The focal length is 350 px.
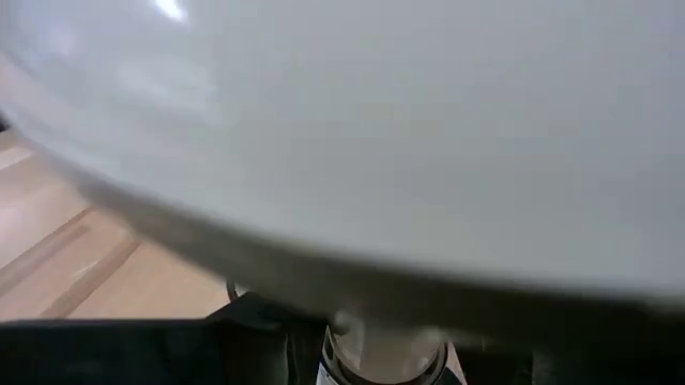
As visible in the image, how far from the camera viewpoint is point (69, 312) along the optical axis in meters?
0.185

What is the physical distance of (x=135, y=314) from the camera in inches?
7.44

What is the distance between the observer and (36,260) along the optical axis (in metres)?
0.208

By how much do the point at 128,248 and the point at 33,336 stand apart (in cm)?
22.0

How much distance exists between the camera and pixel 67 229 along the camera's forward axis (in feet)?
0.761

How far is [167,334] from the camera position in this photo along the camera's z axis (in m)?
0.036

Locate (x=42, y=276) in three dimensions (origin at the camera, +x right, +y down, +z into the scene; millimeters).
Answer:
(-177, 47, 200)

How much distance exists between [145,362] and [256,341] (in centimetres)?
1.3

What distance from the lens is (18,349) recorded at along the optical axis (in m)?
0.037

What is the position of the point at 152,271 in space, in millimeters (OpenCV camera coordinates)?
(-121, 47, 215)

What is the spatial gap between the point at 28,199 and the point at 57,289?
0.332 feet

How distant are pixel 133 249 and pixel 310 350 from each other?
0.202m

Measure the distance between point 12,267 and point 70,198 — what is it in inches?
2.78

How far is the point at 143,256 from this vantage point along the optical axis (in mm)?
224

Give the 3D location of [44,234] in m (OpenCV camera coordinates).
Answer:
(-0.198, 0.025, 0.225)

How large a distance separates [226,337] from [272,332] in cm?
1.9

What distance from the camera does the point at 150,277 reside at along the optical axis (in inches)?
8.31

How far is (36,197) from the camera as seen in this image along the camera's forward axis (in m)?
0.254
